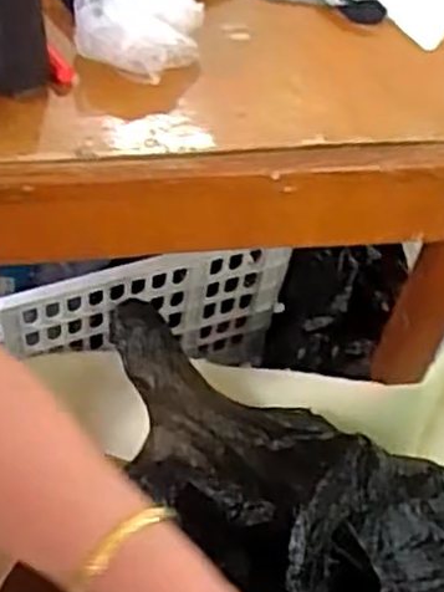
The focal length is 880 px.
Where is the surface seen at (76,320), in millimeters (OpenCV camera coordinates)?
(-170, 29, 1021)

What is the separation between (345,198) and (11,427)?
1.217 feet

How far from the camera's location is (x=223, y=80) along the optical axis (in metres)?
0.694

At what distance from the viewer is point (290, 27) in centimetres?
74.4

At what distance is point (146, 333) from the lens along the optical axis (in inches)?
37.65

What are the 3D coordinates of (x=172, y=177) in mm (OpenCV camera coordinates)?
(-36, -84, 637)

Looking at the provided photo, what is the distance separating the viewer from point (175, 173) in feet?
2.088

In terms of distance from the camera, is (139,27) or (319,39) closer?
(139,27)

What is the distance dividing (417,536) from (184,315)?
0.388m

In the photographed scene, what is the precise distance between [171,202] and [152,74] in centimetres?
9.5

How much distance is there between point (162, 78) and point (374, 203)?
189 mm

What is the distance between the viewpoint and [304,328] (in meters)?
1.115

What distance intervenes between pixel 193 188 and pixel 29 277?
36.3 cm

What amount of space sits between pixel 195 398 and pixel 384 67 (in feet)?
1.321

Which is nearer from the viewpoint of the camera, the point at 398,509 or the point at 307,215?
the point at 307,215

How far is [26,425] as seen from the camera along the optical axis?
406mm

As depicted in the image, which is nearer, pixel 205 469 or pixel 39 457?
pixel 39 457

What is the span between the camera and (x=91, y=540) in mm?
394

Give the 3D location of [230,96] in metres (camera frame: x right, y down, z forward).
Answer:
(0.006, -0.150, 0.678)

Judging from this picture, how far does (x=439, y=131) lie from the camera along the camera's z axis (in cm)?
67.3

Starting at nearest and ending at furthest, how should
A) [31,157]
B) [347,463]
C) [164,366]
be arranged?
[31,157], [347,463], [164,366]

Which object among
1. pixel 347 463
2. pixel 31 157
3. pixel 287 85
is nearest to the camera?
pixel 31 157

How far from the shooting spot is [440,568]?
0.853m
